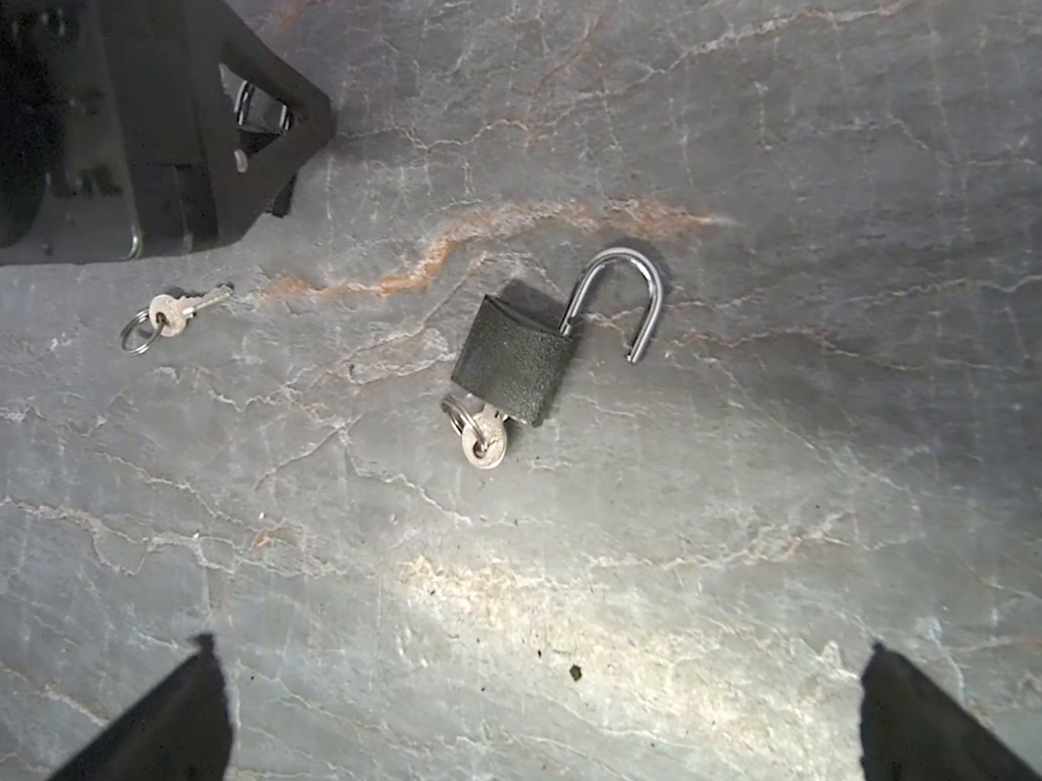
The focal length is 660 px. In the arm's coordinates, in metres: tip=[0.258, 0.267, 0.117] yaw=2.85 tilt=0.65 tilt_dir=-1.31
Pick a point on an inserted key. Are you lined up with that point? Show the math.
Inserted key: pixel (481, 435)
Spot straight below the gripper: (669, 526)
Error right in the image ≈ -0.057 m
Error up in the image ≈ 0.024 m
Image right, in the arm's axes = (cos(yaw), sin(yaw)) = (cos(2.85), sin(2.85)) = (-0.958, 0.287)
Image up, in the arm's axes = (-sin(yaw), cos(yaw)) = (-0.287, -0.958)
Move = error right × image right + error up × image up = -0.057 × (-0.958, 0.287) + 0.024 × (-0.287, -0.958) = (0.048, -0.039) m
Target = tip + move = (0.258, 0.267) + (0.048, -0.039) = (0.306, 0.228) m
Length of the move = √(0.048² + (-0.039)²) = 0.062 m
Lined up (within 0.02 m)? 0.062 ≥ 0.02, so no
